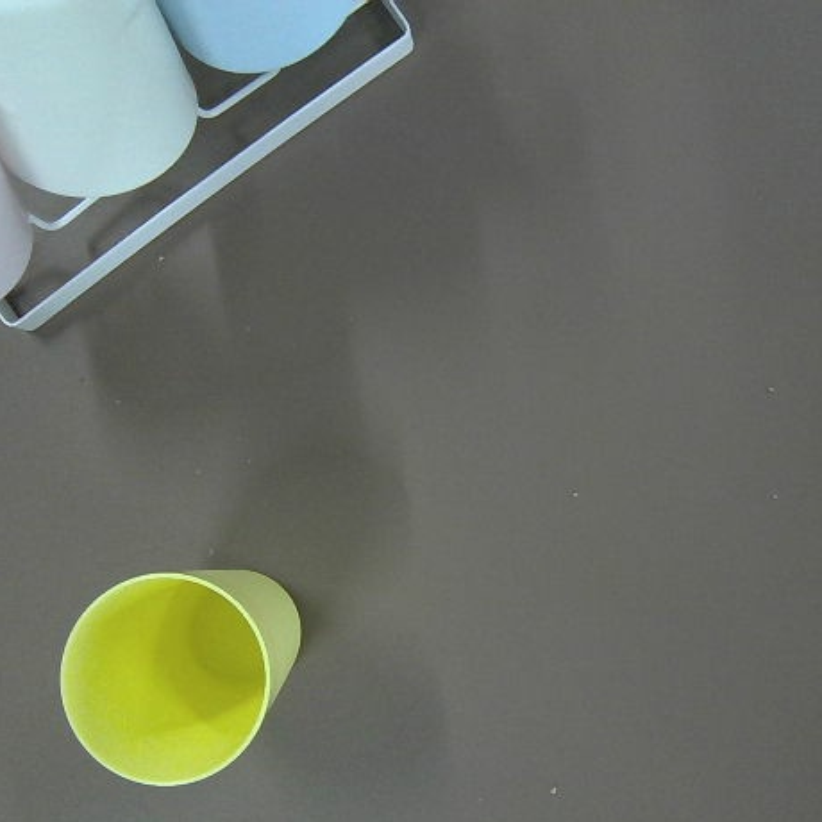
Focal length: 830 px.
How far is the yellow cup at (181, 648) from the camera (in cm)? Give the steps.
True size ≈ 8.6 cm
Endpoints: (181, 574), (181, 785)
Size in pixels = 785 - 574 = 211 px
Distance = focal length * true size / size in pixels = 830 * 8.6 / 211 = 33.8 cm
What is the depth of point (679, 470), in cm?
37.6
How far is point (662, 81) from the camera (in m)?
0.382
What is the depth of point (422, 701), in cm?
37.4
